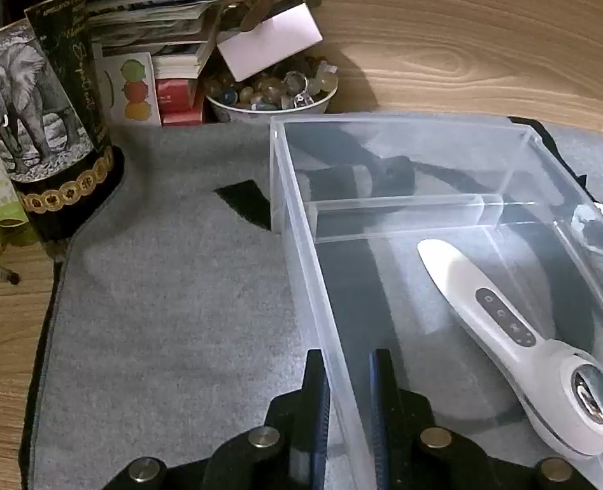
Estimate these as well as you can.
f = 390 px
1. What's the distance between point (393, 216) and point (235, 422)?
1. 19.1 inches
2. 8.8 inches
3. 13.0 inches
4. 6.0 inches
4
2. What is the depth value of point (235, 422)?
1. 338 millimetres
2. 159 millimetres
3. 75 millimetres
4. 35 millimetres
2
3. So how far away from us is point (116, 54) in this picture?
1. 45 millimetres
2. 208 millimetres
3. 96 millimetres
2
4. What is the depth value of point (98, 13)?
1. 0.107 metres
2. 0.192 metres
2
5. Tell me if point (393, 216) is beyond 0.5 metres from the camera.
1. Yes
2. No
2
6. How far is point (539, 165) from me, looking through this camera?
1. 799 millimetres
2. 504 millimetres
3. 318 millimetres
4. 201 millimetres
4
